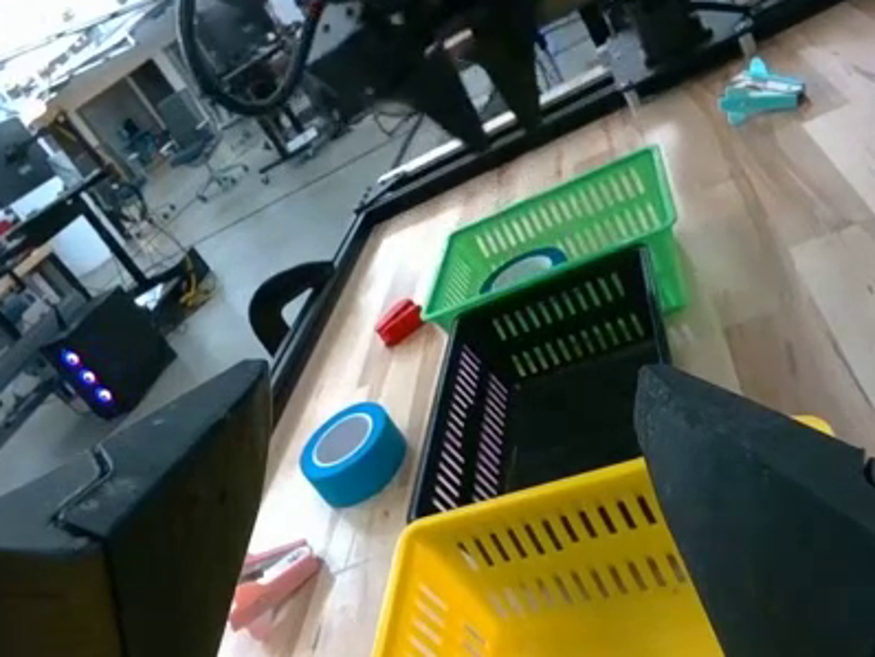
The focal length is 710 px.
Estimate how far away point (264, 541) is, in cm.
42.7
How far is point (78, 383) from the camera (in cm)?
339.5
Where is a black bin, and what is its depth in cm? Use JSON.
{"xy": [555, 346], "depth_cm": 39.8}
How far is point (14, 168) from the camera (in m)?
3.518
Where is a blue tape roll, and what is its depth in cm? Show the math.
Position in the image: (355, 451)
Edges: (314, 488), (392, 423)
Apparent size = sqrt((392 - 314)^2 + (488 - 423)^2) = 102 px
Physical size ≈ 5.8 cm
Depth = focal length * physical size / apparent size = 710 * 5.8 / 102 = 40.4 cm
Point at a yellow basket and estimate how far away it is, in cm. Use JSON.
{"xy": [539, 587], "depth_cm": 27.1}
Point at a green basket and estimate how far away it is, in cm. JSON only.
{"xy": [607, 212], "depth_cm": 46.7}
